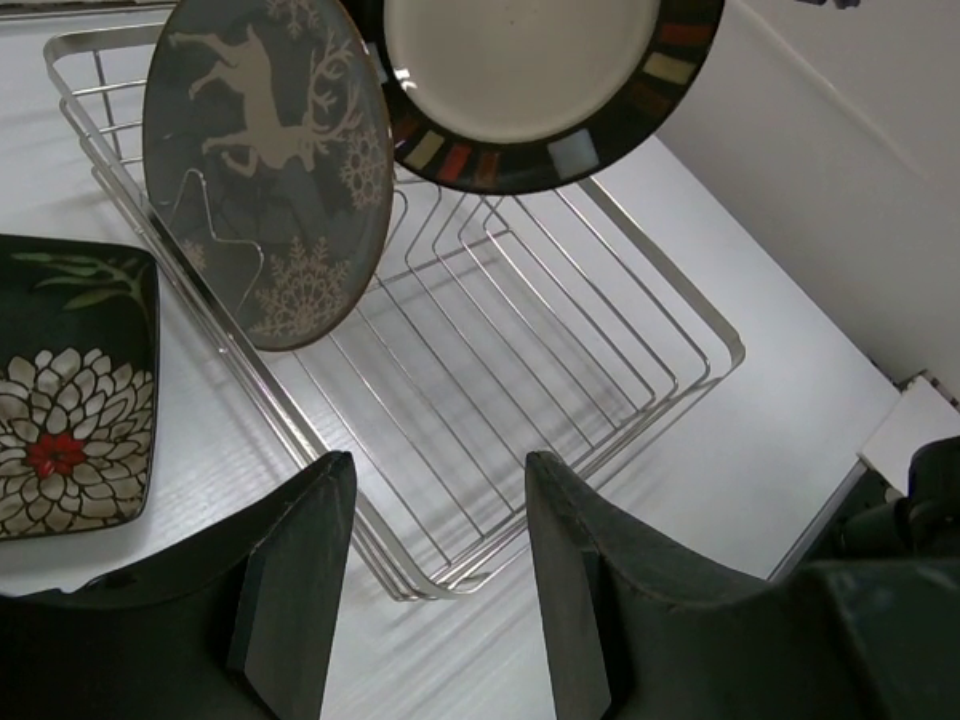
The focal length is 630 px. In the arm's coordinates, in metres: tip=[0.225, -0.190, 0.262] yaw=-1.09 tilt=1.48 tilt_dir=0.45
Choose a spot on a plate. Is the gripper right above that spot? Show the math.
Plate: pixel (50, 319)
Spot straight below the gripper: (302, 655)
Error right in the picture ≈ -0.180 m
Error up in the picture ≈ 0.178 m
Picture right, in the arm's axes = (cos(yaw), sin(yaw)) = (cos(-1.09), sin(-1.09)) = (0.462, -0.887)
Picture up, in the arm's axes = (-sin(yaw), cos(yaw)) = (0.887, 0.462)
Move = error right × picture right + error up × picture up = -0.180 × (0.462, -0.887) + 0.178 × (0.887, 0.462) = (0.075, 0.242) m
Goal = tip + move = (0.225, -0.190) + (0.075, 0.242) = (0.300, 0.052) m
Distance to move = √(0.075² + 0.242²) = 0.253 m
Lined up (within 0.02 m)? 0.253 ≥ 0.02, so no
